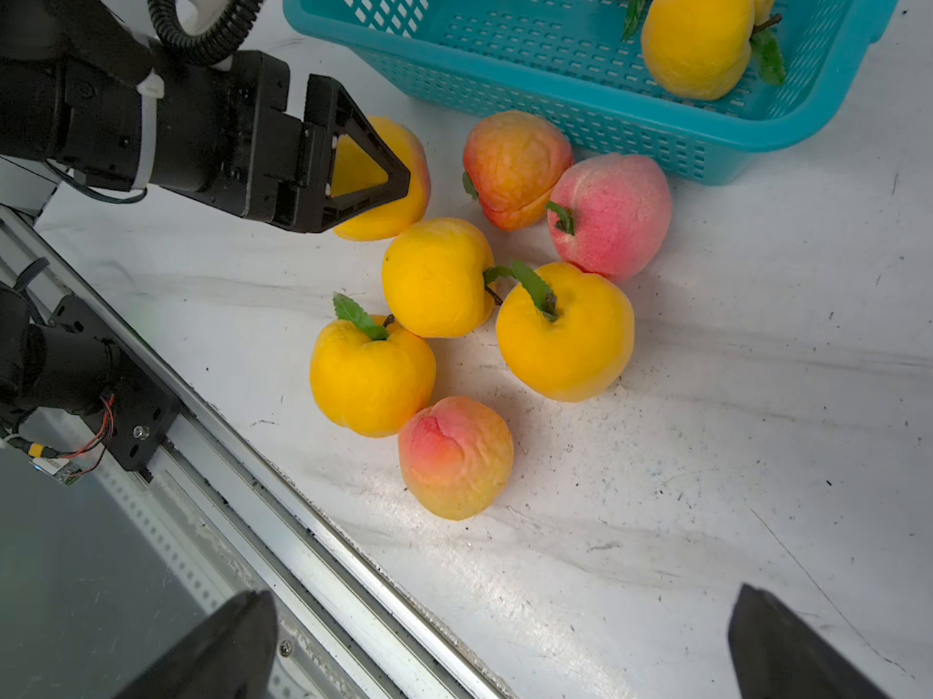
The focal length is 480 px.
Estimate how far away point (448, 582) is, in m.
0.314
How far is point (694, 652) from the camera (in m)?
0.266
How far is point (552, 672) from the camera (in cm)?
28.3
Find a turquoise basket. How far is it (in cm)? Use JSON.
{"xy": [487, 35], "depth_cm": 40.8}
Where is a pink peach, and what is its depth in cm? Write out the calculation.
Location: (454, 440)
Edge pixels: (406, 485), (508, 430)
Span in pixels = √((508 - 406)² + (485 - 430)²) = 116 px
Real span ≈ 6.6 cm
Distance = focal length × real span / span in pixels = 480 × 6.6 / 116 = 27.3 cm
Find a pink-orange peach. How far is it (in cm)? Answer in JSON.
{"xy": [516, 157], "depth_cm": 30.1}
